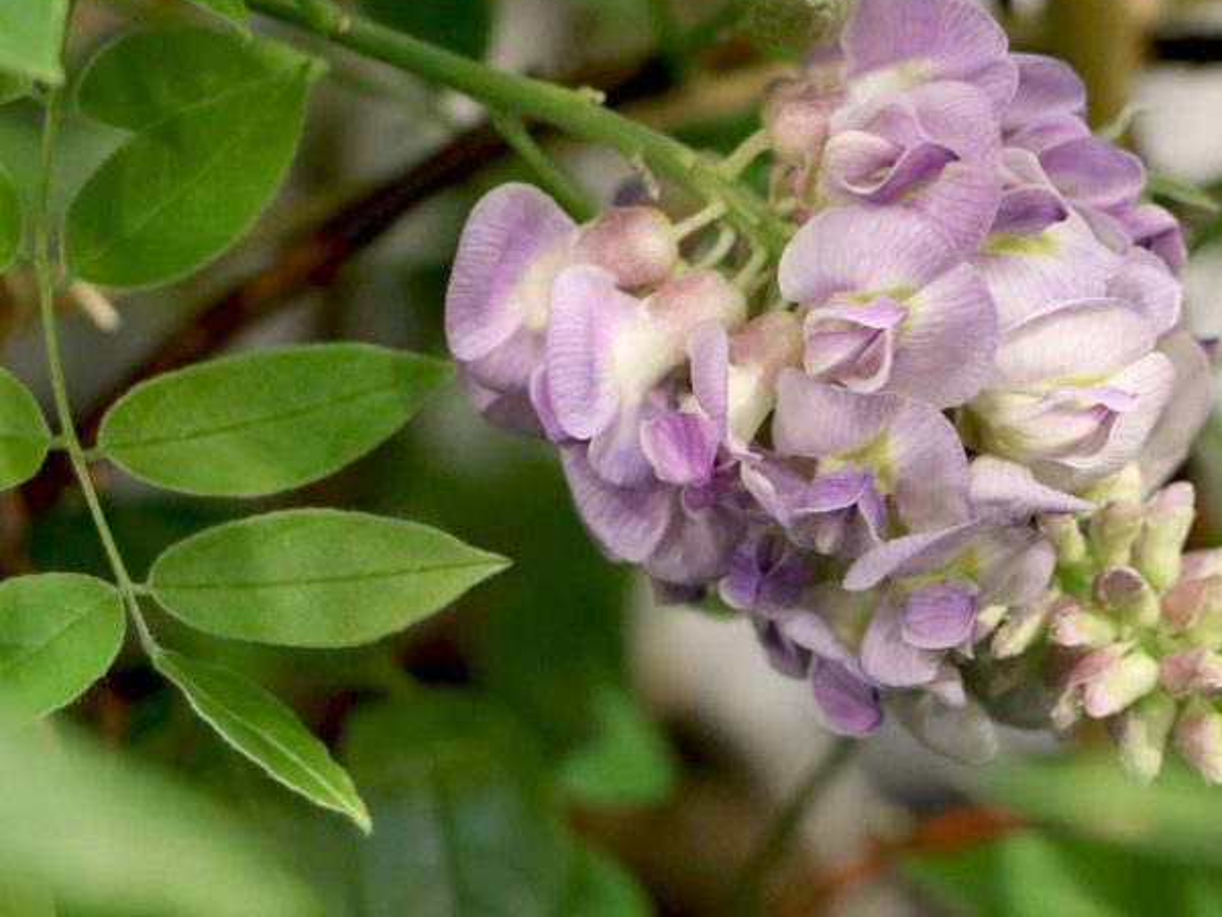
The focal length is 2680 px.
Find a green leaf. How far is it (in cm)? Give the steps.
Location: (314, 579)
Edge pixels: (151, 583), (506, 563)
Size in the image = √((506 − 151)² + (583 − 563)²) = 356 px
True size ≈ 3.4 cm
Distance from the camera = focal length × true size / size in the image = 2680 × 3.4 / 356 = 25.6 cm
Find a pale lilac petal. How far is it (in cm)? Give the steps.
Location: (864, 253)
Edge pixels: (779, 265), (980, 237)
Size in the image = √((980 − 779)² + (265 − 237)²) = 203 px
True size ≈ 1.9 cm
Distance from the camera = focal length × true size / size in the image = 2680 × 1.9 / 203 = 25.1 cm
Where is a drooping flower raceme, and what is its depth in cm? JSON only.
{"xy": [919, 414], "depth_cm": 25.1}
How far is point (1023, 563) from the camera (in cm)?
26.0
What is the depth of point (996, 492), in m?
0.252
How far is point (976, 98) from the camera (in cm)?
25.8
